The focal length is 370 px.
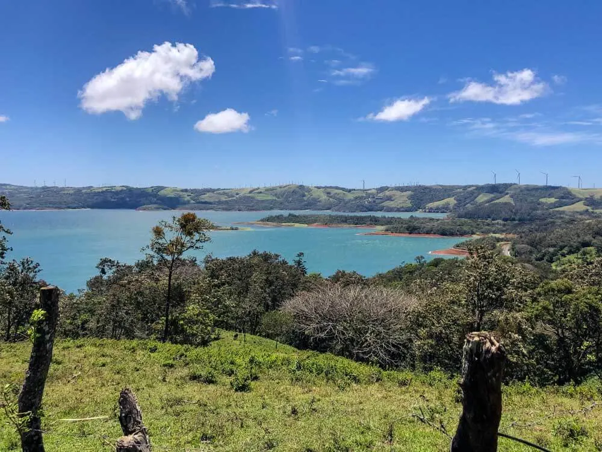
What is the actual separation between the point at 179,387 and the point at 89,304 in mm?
20179

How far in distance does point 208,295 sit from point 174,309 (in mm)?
1947

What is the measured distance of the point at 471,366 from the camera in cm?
198

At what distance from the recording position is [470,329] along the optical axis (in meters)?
12.4

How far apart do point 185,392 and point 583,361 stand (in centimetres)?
1355

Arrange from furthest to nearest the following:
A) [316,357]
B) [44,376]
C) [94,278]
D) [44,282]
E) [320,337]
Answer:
1. [94,278]
2. [320,337]
3. [316,357]
4. [44,282]
5. [44,376]

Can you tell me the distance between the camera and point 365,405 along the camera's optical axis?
8.82 metres

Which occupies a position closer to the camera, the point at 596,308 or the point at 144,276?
the point at 596,308

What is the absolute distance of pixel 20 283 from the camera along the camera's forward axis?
71.6 feet

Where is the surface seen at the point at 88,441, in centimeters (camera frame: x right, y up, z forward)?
(-382, -387, 666)

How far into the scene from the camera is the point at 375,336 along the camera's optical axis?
18.0 m

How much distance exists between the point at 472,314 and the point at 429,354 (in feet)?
10.4

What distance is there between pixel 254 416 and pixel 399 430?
10.1ft

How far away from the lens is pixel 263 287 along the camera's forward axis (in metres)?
35.1

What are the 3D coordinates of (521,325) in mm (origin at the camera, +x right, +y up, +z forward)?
(7235, -3248, 12141)

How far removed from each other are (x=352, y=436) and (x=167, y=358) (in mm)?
8513

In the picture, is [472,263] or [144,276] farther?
[144,276]

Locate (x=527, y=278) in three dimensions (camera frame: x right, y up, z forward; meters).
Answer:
(7.55, -1.76, 12.34)

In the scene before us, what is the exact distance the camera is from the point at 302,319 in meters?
21.5

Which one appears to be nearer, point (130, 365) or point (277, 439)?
point (277, 439)

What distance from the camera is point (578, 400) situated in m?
8.67

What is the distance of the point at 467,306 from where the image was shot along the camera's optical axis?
1285cm

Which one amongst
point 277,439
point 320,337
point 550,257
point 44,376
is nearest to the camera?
point 44,376
